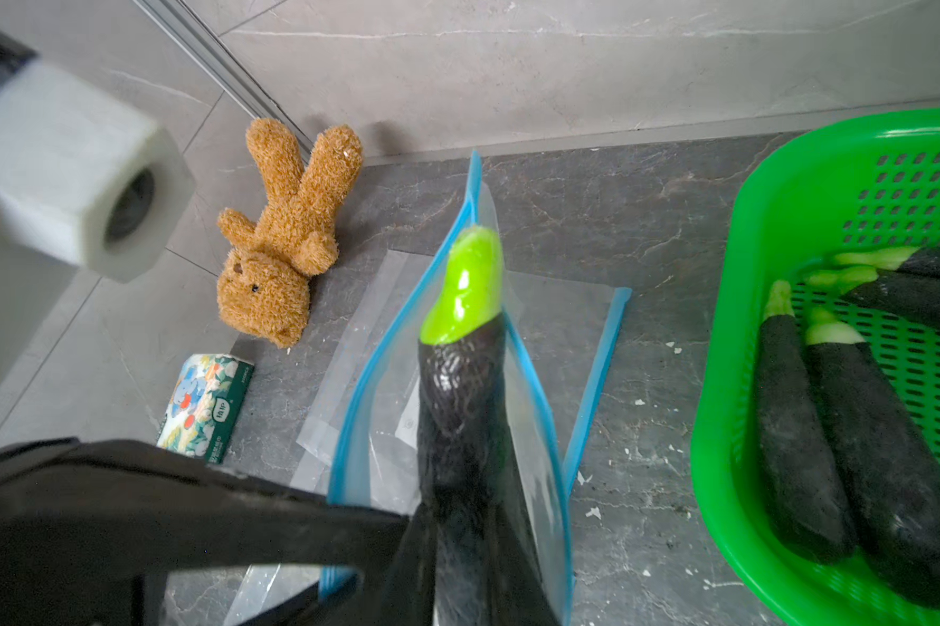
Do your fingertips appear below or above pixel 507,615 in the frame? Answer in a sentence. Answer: In the frame, the fingertips are above pixel 507,615.
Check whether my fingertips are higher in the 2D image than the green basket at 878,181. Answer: No.
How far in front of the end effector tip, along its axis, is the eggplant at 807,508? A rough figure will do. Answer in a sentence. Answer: The approach depth from the fingertips to the eggplant at 807,508 is about 74mm.
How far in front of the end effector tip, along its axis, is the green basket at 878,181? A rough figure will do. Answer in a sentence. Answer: The approach depth from the fingertips to the green basket is about 173mm.
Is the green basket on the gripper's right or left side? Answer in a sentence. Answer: The lateral correction needed for the green basket is to the right.
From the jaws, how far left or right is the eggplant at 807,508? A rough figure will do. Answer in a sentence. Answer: Lining my fingers up with the eggplant at 807,508 takes a sideways move of 195mm right.
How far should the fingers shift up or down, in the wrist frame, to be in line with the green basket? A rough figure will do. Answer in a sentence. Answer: The end-effector-frame vertical offset from the gripper line to the green basket comes out to 60mm up.
